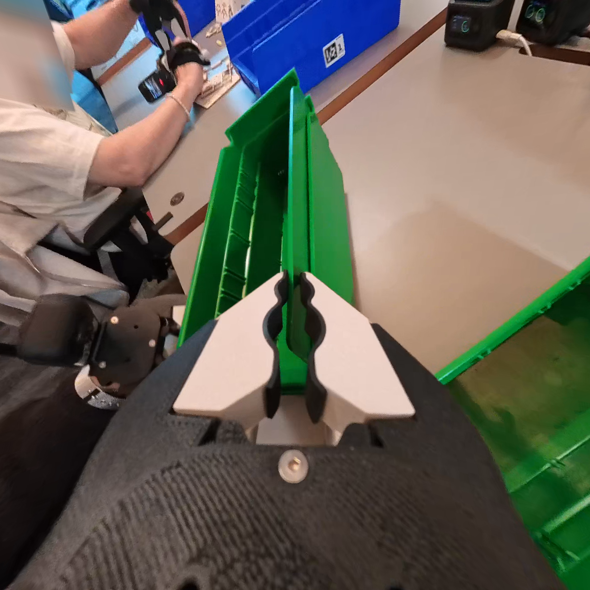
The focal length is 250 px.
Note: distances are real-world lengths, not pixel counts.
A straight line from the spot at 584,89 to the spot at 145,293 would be 98.5 centimeters long.
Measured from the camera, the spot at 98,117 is 112.8 centimeters away.
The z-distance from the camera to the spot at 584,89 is 28.3 centimeters.
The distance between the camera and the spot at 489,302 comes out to 23.5 centimeters.
